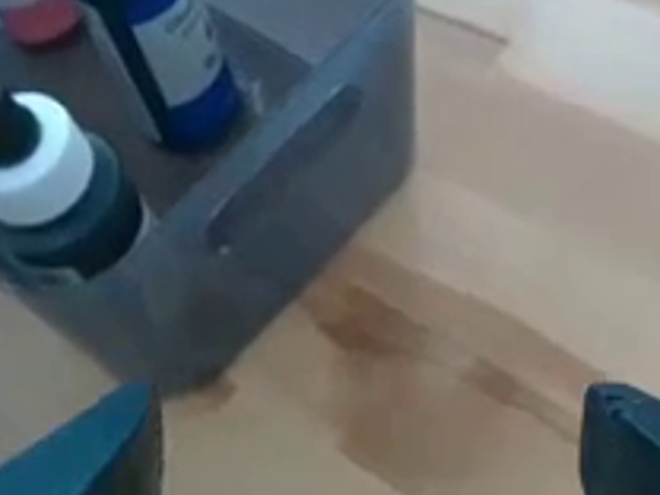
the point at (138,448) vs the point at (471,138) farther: the point at (471,138)
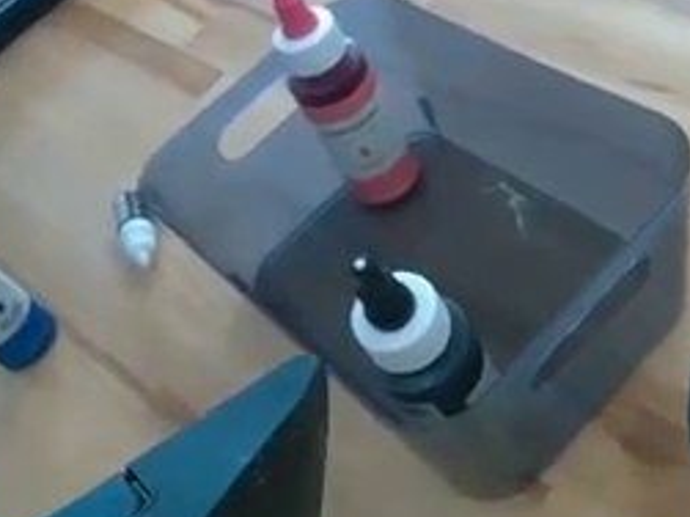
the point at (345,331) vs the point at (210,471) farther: the point at (345,331)
